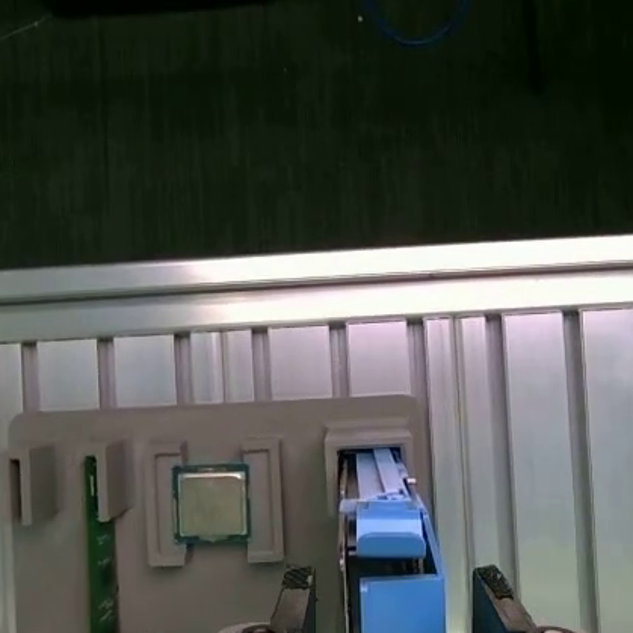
Side to side, the width of the processor chip is about 4 cm.
From where the picture was taken, the green memory stick is about 28 cm away.
From where the picture was taken, the processor chip is about 28 cm away.
